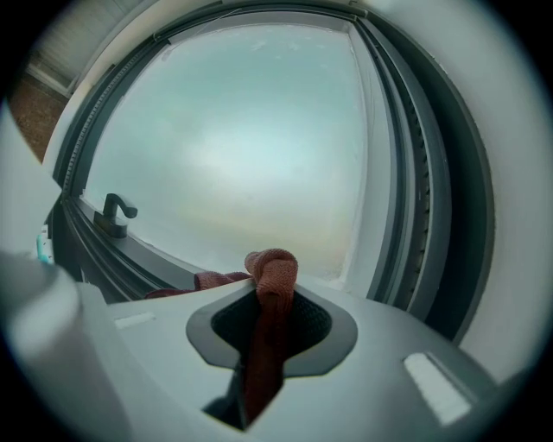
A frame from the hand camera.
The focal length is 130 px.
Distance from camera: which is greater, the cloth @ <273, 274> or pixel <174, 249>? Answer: Pixel <174, 249>.
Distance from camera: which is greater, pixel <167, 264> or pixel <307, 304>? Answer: Pixel <167, 264>.
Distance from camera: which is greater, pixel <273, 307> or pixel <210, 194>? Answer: Pixel <210, 194>.
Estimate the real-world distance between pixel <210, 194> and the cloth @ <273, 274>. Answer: 12.1cm.
